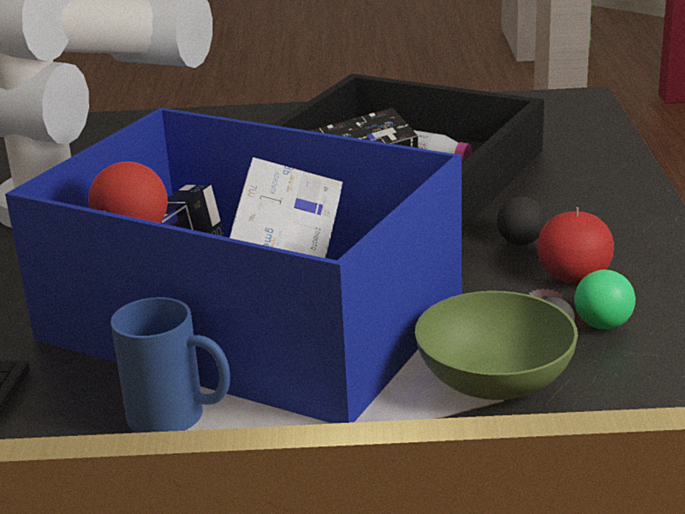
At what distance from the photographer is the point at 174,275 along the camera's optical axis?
109.8 centimetres

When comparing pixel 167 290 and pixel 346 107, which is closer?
pixel 167 290

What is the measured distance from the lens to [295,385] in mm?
1083

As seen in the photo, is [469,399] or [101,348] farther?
[101,348]

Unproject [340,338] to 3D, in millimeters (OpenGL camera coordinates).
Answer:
(-2, -72, -1032)

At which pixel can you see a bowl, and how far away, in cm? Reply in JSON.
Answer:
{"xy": [496, 343], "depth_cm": 117.3}

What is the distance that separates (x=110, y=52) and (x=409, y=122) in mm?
449

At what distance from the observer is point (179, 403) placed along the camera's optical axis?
42.03 inches

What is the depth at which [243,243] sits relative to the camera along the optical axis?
1040mm

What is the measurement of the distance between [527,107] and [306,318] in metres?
0.65

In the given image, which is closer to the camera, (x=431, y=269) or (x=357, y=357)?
(x=357, y=357)

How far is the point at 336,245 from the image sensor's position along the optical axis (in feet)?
4.33

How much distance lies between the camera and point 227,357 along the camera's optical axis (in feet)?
3.65

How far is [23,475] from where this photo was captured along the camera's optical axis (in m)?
0.63

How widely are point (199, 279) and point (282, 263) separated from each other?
100mm

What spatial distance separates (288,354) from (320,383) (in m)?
0.04

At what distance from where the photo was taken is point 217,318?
109.5 centimetres

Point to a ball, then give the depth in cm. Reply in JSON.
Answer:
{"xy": [604, 299], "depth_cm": 117.1}

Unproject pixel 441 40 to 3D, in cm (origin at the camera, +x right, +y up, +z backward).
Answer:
(34.8, 76.0, -411.4)
